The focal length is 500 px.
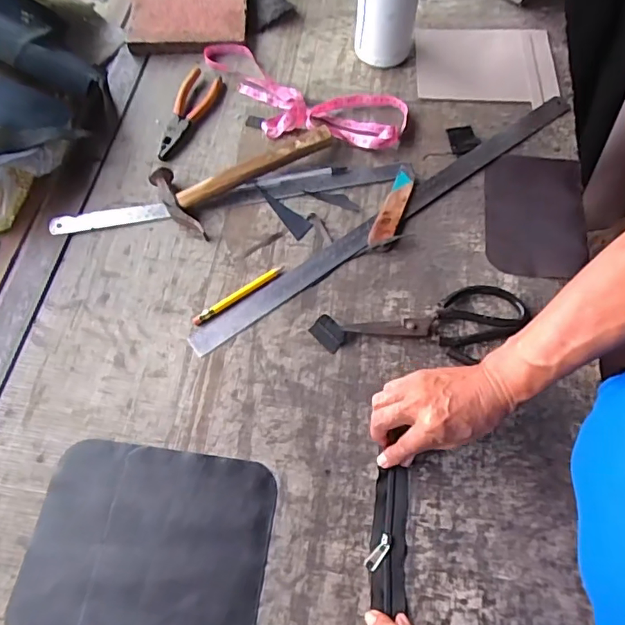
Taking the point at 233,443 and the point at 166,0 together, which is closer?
the point at 233,443

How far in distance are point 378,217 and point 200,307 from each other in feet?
0.827

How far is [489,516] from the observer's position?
0.499 m

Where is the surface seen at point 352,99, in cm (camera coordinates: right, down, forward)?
(5.9, -31.3, 74.0)

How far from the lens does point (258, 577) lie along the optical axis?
18.78 inches

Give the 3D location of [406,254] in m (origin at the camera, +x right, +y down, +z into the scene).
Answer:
(0.117, -0.073, 0.631)

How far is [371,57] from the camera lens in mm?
767

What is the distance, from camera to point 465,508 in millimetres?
502

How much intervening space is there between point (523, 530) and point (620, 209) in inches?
67.49

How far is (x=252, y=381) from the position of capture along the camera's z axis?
56.2 centimetres

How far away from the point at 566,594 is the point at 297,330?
1.223 ft

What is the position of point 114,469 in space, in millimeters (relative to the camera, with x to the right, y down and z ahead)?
(-206, 163, 522)

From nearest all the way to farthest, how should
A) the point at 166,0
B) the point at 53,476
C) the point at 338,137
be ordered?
the point at 53,476 → the point at 338,137 → the point at 166,0

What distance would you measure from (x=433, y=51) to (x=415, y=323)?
1.610 ft

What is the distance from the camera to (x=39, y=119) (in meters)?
0.658

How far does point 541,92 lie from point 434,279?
369 millimetres

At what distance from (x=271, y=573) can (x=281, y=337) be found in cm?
24.5

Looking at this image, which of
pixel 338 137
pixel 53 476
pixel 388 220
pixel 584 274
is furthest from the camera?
pixel 338 137

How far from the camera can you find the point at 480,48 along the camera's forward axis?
2.642 feet

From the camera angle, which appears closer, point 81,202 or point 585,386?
point 585,386

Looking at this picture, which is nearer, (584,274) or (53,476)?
(584,274)

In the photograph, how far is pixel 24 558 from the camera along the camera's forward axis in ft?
1.605

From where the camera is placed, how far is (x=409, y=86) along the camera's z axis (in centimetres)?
77.9
